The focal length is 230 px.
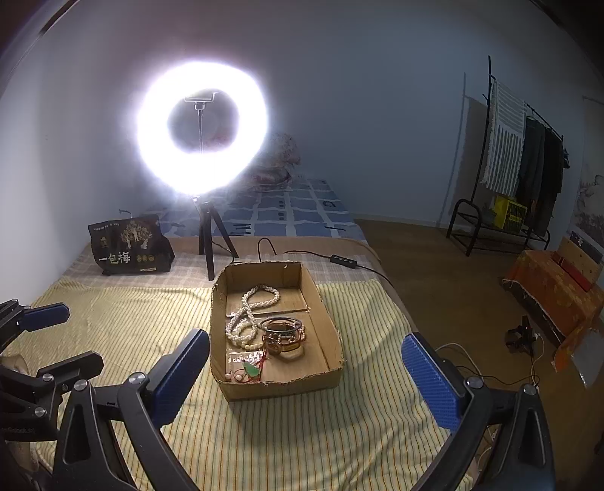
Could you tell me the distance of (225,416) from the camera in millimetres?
249

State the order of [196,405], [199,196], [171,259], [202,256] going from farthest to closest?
[202,256] > [171,259] > [199,196] > [196,405]

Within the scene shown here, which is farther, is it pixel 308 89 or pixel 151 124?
pixel 308 89

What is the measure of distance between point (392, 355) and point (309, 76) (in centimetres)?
174.0

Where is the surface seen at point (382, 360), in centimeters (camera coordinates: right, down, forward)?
(13.2, 16.1, 34.7)

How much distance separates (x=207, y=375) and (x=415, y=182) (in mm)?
1990

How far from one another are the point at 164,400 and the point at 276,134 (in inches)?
50.13

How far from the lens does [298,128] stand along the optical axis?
4.841ft

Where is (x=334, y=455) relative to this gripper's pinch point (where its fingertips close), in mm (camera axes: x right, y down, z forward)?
(37, 200, 83)

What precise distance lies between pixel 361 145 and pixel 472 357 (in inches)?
61.30

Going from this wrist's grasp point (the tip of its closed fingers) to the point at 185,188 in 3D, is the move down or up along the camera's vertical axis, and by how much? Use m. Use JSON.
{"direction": "up", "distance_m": 0.200}

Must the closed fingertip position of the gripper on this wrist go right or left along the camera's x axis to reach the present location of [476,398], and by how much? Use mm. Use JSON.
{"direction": "right", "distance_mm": 58}

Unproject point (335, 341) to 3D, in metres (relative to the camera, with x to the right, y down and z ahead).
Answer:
(0.046, 0.112, 0.316)

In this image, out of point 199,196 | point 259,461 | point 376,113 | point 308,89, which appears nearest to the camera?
point 259,461

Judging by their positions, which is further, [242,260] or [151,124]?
[242,260]

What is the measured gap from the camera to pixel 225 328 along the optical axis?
0.377 meters

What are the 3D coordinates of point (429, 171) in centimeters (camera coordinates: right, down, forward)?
(108.2, -78.5, 167.0)

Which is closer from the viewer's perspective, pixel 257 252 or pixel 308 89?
pixel 257 252

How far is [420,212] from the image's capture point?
1.873 meters

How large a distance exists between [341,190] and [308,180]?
32.9cm

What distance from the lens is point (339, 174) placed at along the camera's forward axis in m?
1.686

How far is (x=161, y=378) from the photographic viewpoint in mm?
66

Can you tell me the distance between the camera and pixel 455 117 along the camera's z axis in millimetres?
1384

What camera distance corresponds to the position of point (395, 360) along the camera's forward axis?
348mm

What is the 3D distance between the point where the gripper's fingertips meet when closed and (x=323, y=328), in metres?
0.247

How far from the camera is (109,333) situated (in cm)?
32.2

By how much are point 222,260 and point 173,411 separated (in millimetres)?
545
